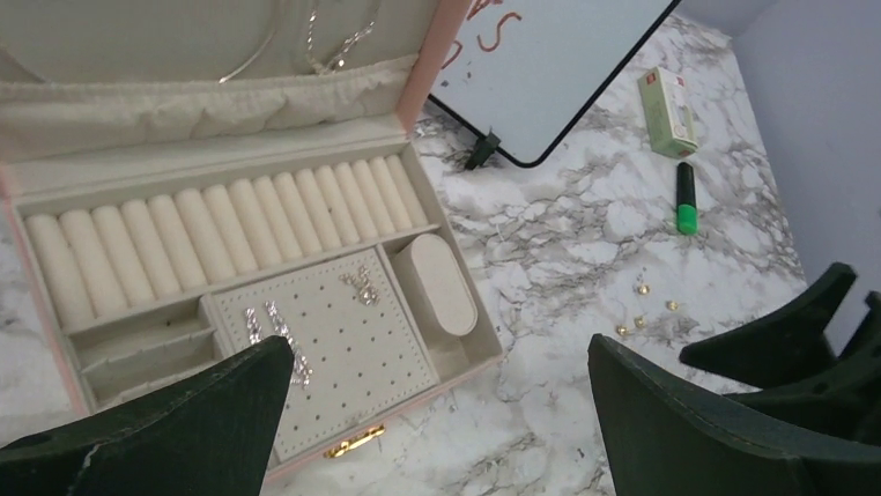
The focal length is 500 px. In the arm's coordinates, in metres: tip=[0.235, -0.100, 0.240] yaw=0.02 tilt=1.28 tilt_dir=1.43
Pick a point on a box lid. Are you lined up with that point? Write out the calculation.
Box lid: at (98, 72)
Going straight down, the gripper lands at: (312, 403)
Offset right in the picture ≈ -0.120 m
Offset up in the picture ≈ 0.128 m
Picture right, in the arm's axes = (cos(yaw), sin(yaw)) = (cos(0.02), sin(0.02)) = (1.000, 0.020)
Picture up, in the arm's axes = (-sin(yaw), cos(yaw)) = (-0.020, 1.000)
Move = offset right × picture right + offset up × picture up = -0.120 × (1.000, 0.020) + 0.128 × (-0.020, 1.000) = (-0.123, 0.126) m
Target = tip + move = (0.235, -0.100) + (-0.123, 0.126) = (0.112, 0.026) m
Distance to move = √((-0.123)² + 0.126²) = 0.176 m
Lined up (within 0.02 m)? 0.176 ≥ 0.02, so no
